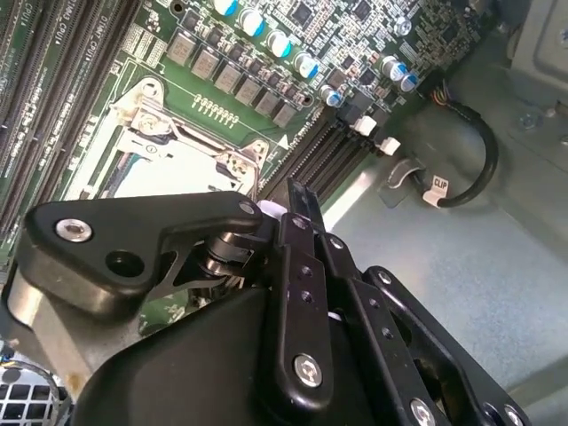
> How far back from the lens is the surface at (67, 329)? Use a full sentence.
The estimated depth of the surface at (67, 329) from the camera is 2.4 in.
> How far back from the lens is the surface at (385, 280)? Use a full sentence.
The estimated depth of the surface at (385, 280) from the camera is 4.5 in.
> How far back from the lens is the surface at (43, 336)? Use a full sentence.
The estimated depth of the surface at (43, 336) from the camera is 2.6 in.
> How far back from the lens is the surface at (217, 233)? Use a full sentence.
The estimated depth of the surface at (217, 233) from the camera is 3.9 in.
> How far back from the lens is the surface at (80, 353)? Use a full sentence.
The estimated depth of the surface at (80, 353) from the camera is 2.4 in.
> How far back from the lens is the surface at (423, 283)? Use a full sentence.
The estimated depth of the surface at (423, 283) from the camera is 6.3 in.
